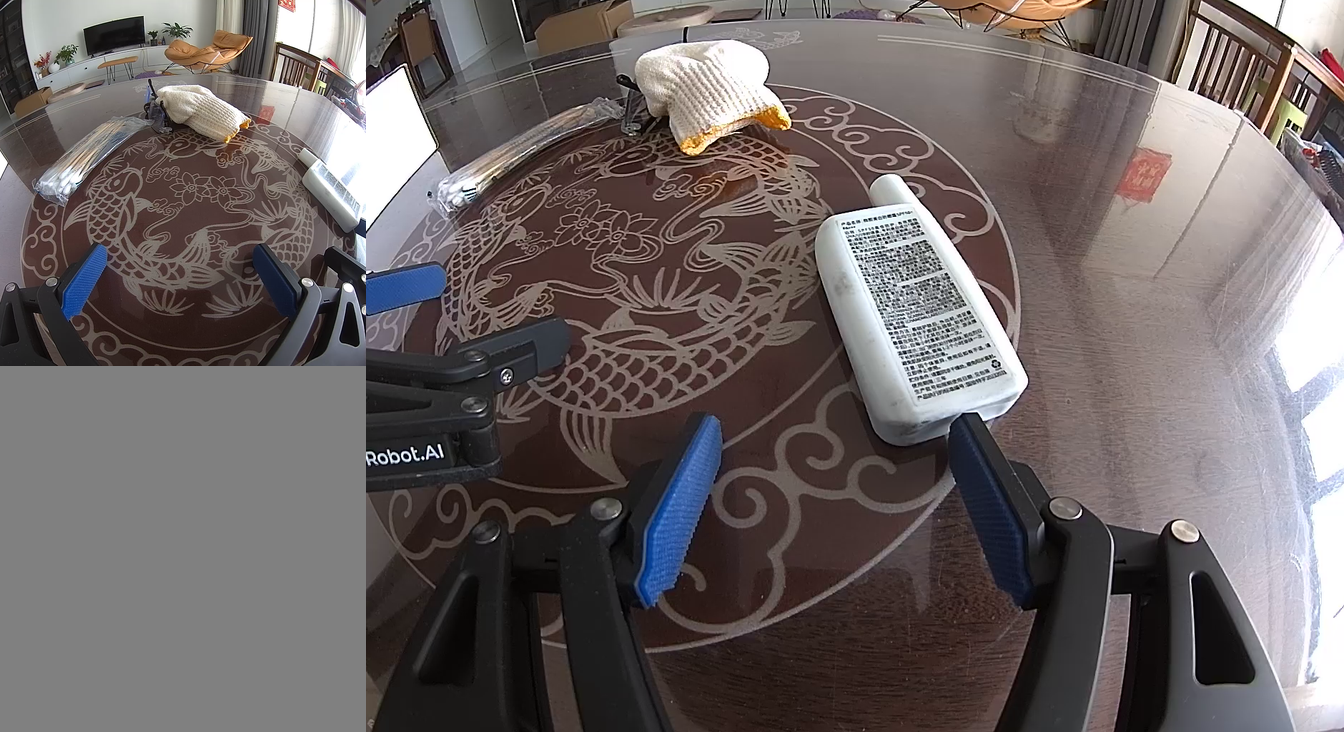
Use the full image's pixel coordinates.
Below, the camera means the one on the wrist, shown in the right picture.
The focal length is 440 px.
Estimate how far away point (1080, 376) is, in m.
0.136
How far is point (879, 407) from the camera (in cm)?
11.9
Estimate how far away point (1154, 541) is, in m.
0.065
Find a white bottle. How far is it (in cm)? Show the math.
Position in the image: (913, 312)
Edges: (843, 343), (975, 279)
Size in the image = sqrt((975 - 843)**2 + (343 - 279)**2) = 147 px
Actual size ~ 4.8 cm
Depth = focal length * actual size / size in the image = 440 * 4.8 / 147 = 14.4 cm
